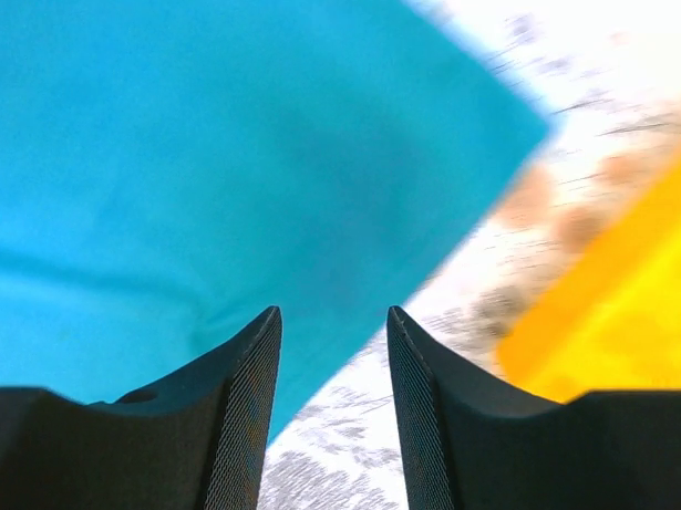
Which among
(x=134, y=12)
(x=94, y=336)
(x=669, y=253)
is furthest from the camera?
(x=94, y=336)

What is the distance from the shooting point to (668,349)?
274mm

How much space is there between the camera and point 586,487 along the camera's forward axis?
35 millimetres

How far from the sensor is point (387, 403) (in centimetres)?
28.7

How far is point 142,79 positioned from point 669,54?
282mm

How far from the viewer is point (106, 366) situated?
28.0 cm

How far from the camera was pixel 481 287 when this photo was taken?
26.6 centimetres

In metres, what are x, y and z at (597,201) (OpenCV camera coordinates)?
(0.149, -0.031, 0.252)

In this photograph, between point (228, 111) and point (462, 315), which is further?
point (462, 315)

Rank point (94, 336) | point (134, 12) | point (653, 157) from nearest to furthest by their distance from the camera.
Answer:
point (134, 12) < point (653, 157) < point (94, 336)

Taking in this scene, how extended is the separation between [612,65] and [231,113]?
207mm

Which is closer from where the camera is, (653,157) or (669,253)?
(669,253)

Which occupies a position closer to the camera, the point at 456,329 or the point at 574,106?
the point at 574,106

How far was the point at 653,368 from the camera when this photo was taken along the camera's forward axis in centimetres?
27.7

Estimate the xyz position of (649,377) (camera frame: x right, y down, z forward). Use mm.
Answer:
(200, 79, 279)

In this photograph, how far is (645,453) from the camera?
0.101 feet

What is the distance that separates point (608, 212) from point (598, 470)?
26.2cm

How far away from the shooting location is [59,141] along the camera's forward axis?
9.50 inches

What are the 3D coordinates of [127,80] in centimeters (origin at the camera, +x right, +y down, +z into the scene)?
(-11.5, -9.4, 23.3)

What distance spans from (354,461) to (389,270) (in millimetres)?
141

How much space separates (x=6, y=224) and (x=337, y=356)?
0.706ft

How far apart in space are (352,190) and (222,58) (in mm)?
100

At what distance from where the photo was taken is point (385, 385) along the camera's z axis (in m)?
0.28
